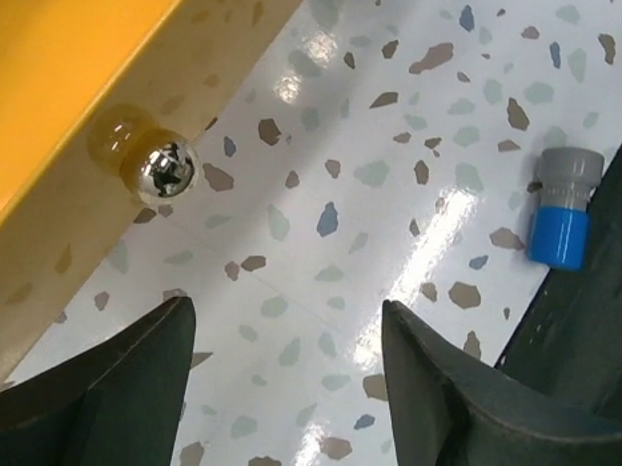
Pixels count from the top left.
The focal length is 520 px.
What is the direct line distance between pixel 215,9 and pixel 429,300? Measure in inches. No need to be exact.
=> 8 inches.
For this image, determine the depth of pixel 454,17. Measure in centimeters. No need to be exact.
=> 31 centimeters.
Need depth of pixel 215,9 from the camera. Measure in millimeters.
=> 138 millimeters.
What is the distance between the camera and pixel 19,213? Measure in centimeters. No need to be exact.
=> 12 centimeters.
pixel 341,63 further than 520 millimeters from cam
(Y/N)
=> N.
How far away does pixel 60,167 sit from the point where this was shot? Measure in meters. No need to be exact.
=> 0.12 meters.
